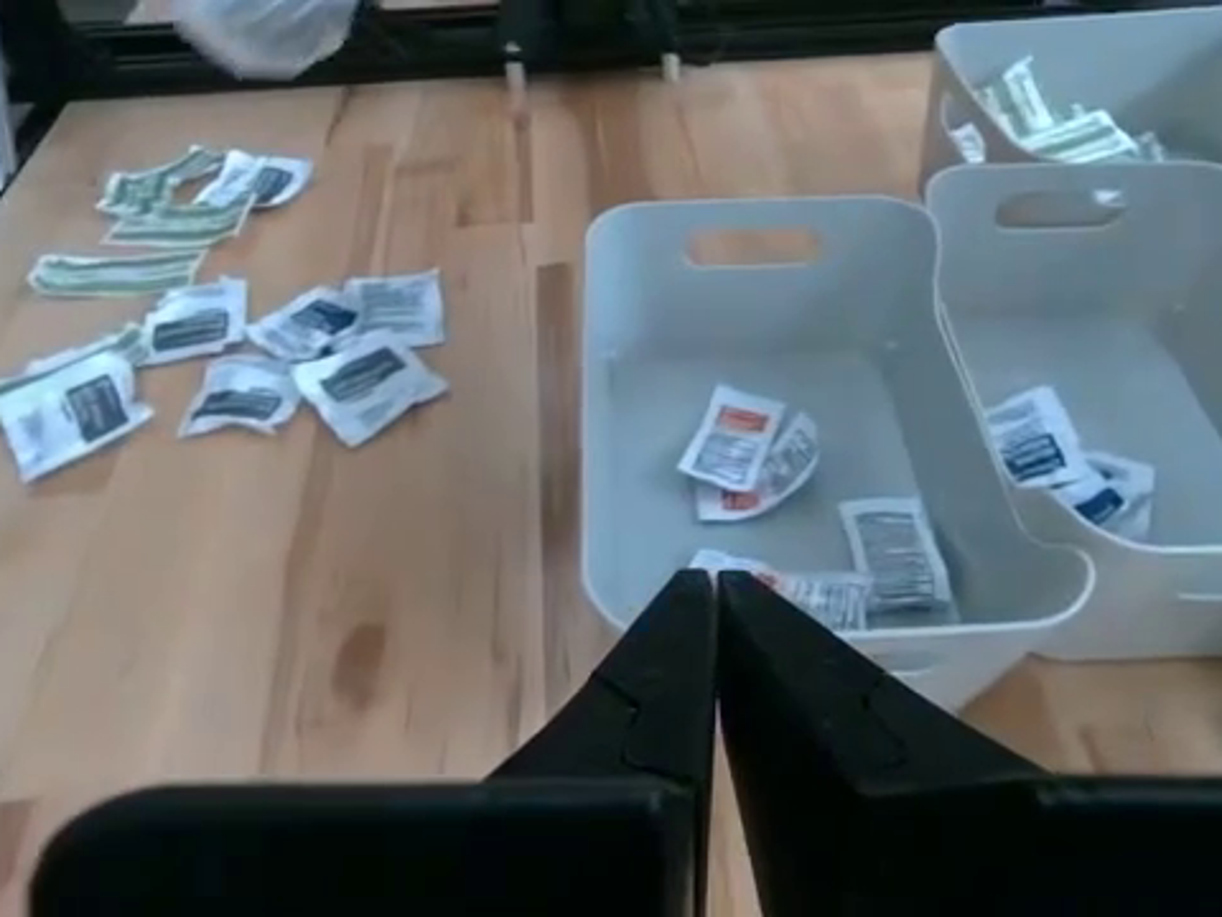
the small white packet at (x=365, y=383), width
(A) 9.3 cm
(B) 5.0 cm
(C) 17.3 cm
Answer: B
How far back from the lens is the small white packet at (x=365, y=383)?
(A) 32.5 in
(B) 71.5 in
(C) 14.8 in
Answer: C
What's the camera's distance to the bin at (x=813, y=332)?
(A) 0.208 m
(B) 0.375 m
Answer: B
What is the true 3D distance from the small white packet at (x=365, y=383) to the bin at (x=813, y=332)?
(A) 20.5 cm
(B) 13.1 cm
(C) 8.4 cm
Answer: A
